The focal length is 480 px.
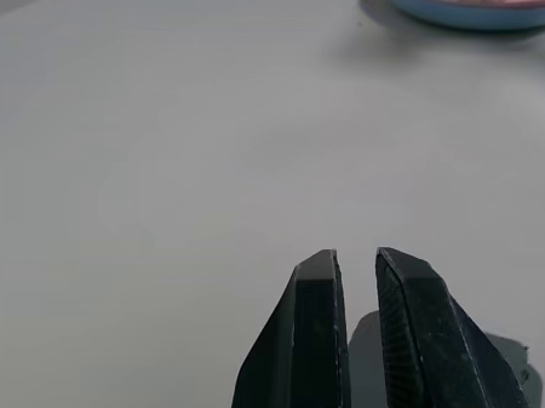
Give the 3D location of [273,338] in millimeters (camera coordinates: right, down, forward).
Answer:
(0, 20, 71)

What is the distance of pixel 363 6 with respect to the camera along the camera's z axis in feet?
1.461

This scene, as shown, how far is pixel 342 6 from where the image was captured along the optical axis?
44.9 centimetres

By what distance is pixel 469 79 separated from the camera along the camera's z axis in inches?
12.91

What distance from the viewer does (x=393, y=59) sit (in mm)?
357

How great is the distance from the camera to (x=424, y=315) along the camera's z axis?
0.226 feet

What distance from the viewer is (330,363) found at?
62 mm

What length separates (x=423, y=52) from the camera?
36.3 cm

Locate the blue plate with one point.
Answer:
(459, 13)

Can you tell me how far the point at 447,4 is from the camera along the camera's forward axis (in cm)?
37.8
